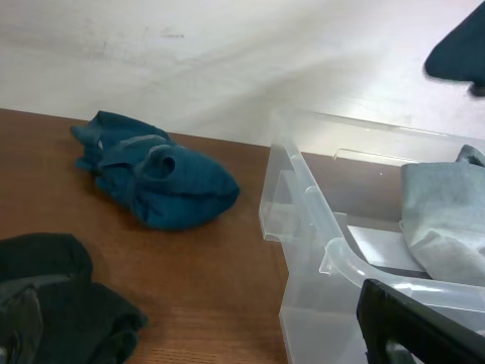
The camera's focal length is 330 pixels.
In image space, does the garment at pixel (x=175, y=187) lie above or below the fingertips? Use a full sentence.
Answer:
In the photo, the garment at pixel (x=175, y=187) is above the fingertips.
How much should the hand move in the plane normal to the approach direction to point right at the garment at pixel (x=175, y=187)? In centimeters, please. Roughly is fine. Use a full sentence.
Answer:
The in-plane displacement from the gripper axis to the garment at pixel (x=175, y=187) amounts to 3 cm to the left and 9 cm down.
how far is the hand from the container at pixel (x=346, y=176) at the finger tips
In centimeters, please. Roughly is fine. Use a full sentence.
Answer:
The distance separating the container at pixel (x=346, y=176) from the fingertips is 39 cm.
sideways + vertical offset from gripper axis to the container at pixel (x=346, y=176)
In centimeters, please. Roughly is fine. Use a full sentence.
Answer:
To line the gripper up with the container at pixel (x=346, y=176) in its own frame, it should move 19 cm to the right and 11 cm down.
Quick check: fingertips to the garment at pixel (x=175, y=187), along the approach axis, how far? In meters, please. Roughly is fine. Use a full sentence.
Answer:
Projected onto the approach axis, the distance from the fingertips to the garment at pixel (x=175, y=187) comes to 0.25 m.
